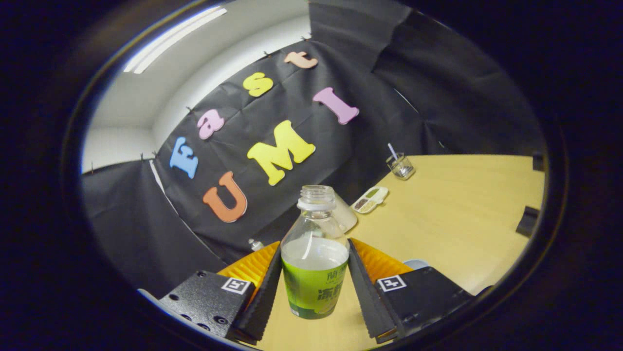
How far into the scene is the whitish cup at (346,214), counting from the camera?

About 55 centimetres.

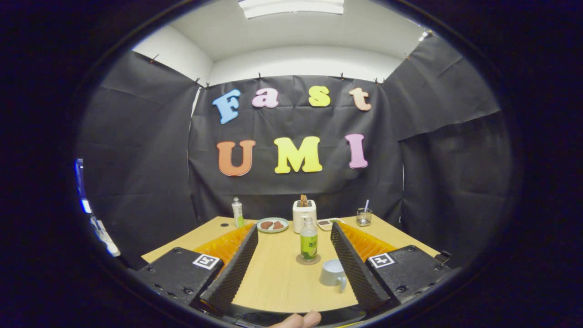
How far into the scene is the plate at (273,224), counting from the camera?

About 80 centimetres.

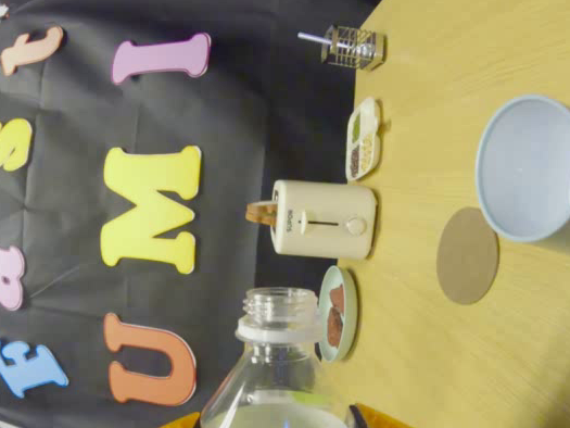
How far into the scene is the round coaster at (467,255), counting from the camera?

About 29 centimetres.

